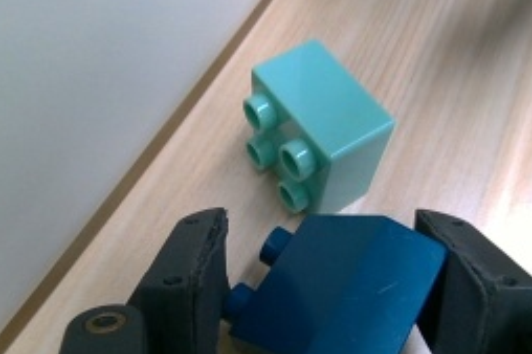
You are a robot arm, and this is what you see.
<question>To grasp the light teal brick located at (325,130), what opening width is needed?</question>
<answer>about 3.3 cm</answer>
<question>Compute the norm of the vector from the light teal brick located at (325,130) to the dark blue sloped brick located at (342,298).</question>
<answer>about 4.4 cm</answer>
<question>Camera-to-dark blue sloped brick located at (342,298) range?</question>
<answer>about 7.0 cm</answer>
